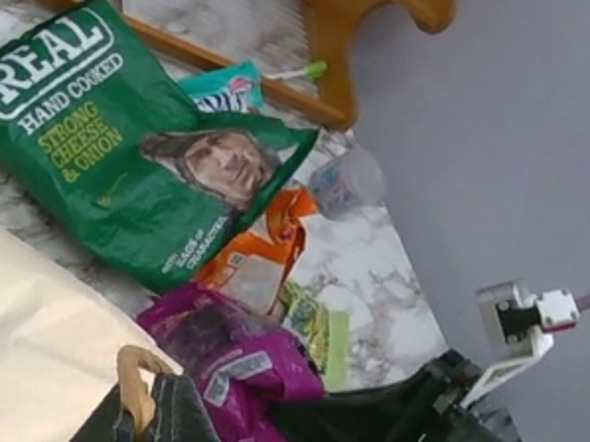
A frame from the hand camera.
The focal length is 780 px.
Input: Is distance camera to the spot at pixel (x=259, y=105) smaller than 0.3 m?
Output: No
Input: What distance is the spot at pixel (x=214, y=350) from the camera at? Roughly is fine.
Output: Roughly 0.50 m.
